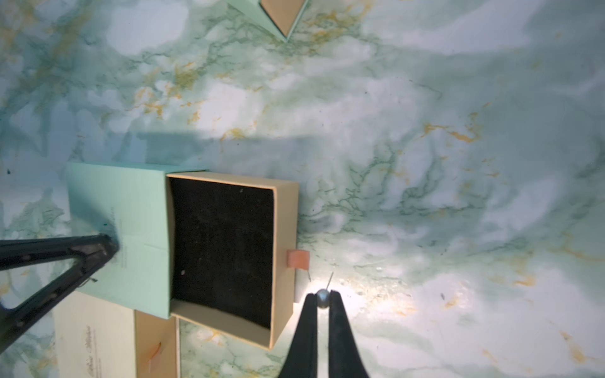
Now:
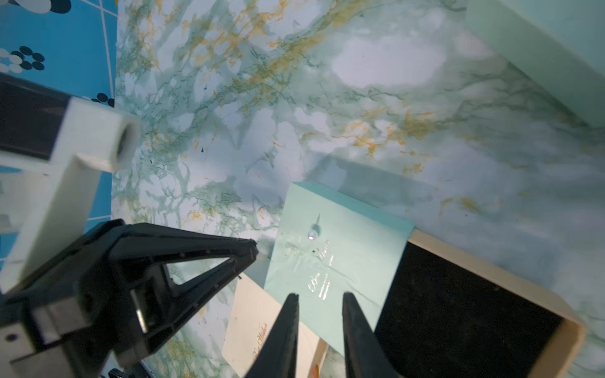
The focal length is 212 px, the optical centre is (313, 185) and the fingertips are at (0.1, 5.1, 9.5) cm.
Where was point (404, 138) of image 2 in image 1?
[179, 91]
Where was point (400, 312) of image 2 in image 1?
[199, 250]
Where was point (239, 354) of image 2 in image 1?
[75, 377]
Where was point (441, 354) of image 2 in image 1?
[232, 271]
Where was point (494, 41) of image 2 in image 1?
out of view
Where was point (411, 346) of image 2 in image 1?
[213, 277]
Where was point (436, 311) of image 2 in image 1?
[219, 234]
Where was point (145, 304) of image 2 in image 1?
out of view
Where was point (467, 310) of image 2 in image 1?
[236, 222]
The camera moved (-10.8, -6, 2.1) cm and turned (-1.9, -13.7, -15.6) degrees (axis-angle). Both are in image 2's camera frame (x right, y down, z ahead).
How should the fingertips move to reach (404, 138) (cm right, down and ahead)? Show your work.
In image 1: (179, 91)
Lens distortion: small
With the camera's turn undone = (179, 91) rotated by (1.9, 13.7, 15.6) degrees = (267, 68)
Disparity in x = 267 − 404 = -137 px
Pixels from centre = 267 − 313 = -46 px
Depth = (focal length × move right − pixels from centre × move ahead) / disparity = (212 × (-10.8) − (-46) × 2.1) / (-137) = (-2289.6 − (-96.6)) / (-137) = -2193 / (-137) = 16.0 cm
Right of the camera ≈ 6.8 cm
Down from the camera ≈ -3.3 cm
From the fingertips = (right, down, depth) − fingertips = (6.8, -3.3, 16.0) − (0.1, 5.1, 9.5) = (6.7, -8.4, 6.5) cm
Would the fingertips close on that exact spot? no
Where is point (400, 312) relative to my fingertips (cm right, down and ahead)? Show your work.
In image 1: (199, 250)
Lens distortion: small
With the camera's turn undone = (199, 250) rotated by (1.9, 13.7, 15.6) degrees = (247, 213)
Disparity in x = 247 − 400 = -153 px
Pixels from centre = 247 − 313 = -66 px
Depth = (focal length × move right − pixels from centre × move ahead) / disparity = (212 × (-10.8) − (-66) × 2.1) / (-153) = (-2289.6 − (-138.6)) / (-153) = -2151 / (-153) = 14.1 cm
Right of the camera ≈ 5.7 cm
Down from the camera ≈ 7.9 cm
From the fingertips = (right, down, depth) − fingertips = (5.7, 7.9, 14.1) − (0.1, 5.1, 9.5) = (5.6, 2.8, 4.6) cm
Would the fingertips close on that exact spot? no
